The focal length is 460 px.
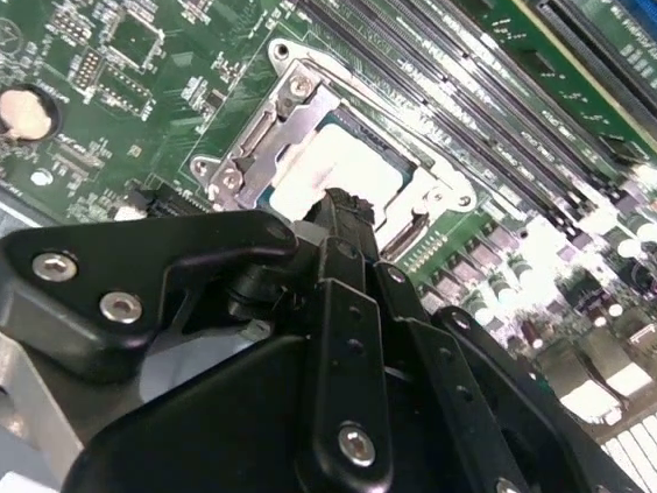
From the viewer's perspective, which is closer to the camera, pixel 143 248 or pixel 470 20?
pixel 143 248

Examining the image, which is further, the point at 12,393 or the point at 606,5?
the point at 606,5

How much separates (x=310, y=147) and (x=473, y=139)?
63 mm

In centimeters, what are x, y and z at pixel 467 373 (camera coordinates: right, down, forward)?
(2.7, 2.5, 9.2)

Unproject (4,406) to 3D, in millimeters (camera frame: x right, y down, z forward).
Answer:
(-53, 26, 73)

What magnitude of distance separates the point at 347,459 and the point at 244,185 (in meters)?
0.141

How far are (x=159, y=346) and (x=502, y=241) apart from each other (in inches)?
5.98

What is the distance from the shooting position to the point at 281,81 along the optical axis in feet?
0.549

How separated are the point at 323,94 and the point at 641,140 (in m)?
0.105

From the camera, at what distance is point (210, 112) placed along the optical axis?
17.7 cm

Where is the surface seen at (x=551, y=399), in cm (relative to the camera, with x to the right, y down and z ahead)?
(5.0, 3.4, 10.4)

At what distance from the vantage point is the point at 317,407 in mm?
66

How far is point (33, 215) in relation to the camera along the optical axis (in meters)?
0.197

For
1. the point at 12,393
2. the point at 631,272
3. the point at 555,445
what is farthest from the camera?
the point at 631,272

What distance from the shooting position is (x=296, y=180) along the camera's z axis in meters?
0.183

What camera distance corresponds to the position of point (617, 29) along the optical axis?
0.535 ft

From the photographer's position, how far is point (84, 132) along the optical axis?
0.182m

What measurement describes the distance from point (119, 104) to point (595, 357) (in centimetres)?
23.3

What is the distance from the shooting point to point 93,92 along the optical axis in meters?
0.174

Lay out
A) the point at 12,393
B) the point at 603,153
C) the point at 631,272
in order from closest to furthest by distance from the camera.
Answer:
the point at 12,393
the point at 603,153
the point at 631,272

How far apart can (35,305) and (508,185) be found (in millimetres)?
173

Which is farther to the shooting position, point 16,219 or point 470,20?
point 16,219

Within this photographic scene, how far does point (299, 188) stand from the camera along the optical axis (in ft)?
0.605
